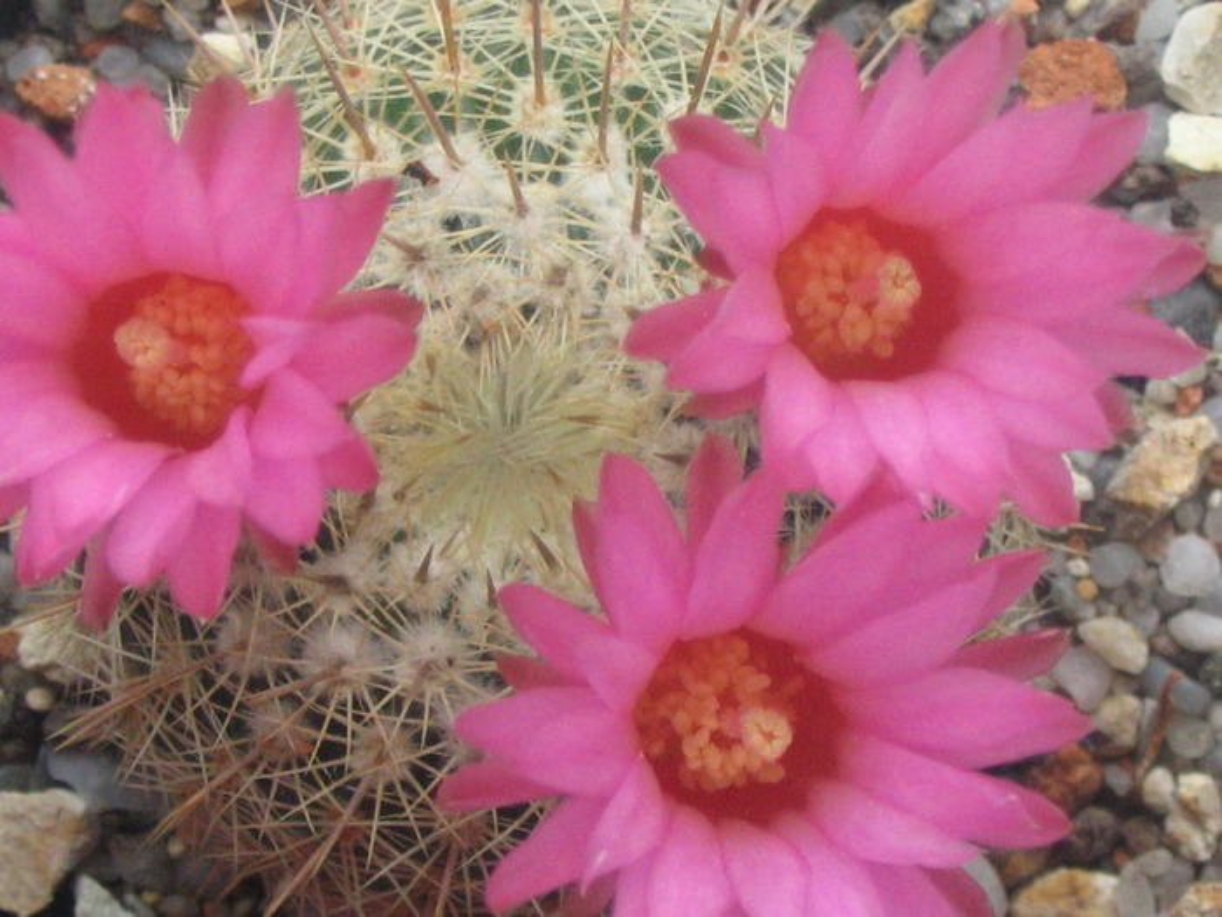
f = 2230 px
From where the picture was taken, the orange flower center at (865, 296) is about 18.0 centimeters away.
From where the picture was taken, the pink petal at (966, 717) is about 17.2 centimeters away.
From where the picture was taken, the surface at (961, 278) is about 18.2 centimeters away.
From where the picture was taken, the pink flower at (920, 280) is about 18.5 centimeters away.
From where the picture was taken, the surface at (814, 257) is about 18.1 centimeters away.
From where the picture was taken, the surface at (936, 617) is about 17.1 centimeters away.
